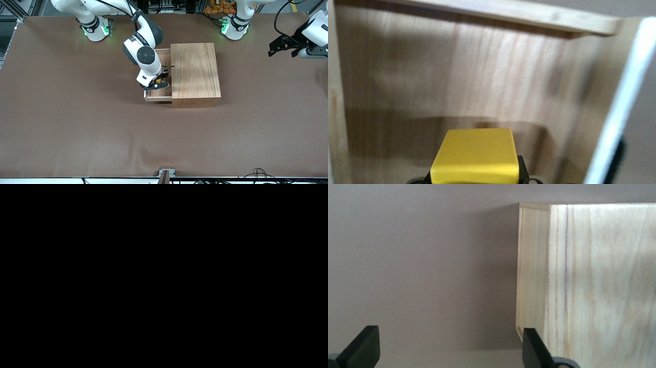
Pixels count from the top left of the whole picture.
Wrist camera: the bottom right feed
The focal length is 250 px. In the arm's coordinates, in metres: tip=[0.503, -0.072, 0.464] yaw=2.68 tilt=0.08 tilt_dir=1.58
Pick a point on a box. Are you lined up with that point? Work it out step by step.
Box: pixel (597, 284)
Where the gripper would land: (456, 244)
Error right in the image ≈ 0.257 m
Error up in the image ≈ -0.050 m
Image right, in the arm's axes = (cos(yaw), sin(yaw)) = (cos(2.68), sin(2.68)) = (-0.895, 0.445)
Image up, in the arm's axes = (-sin(yaw), cos(yaw)) = (-0.445, -0.895)
Move = error right × image right + error up × image up = 0.257 × (-0.895, 0.445) + (-0.050) × (-0.445, -0.895) = (-0.208, 0.159) m
Goal = tip + move = (0.503, -0.072) + (-0.208, 0.159) = (0.295, 0.087) m
Distance to move = √((-0.208)² + 0.159²) = 0.262 m
Lined up (within 0.02 m)? 0.262 ≥ 0.02, so no
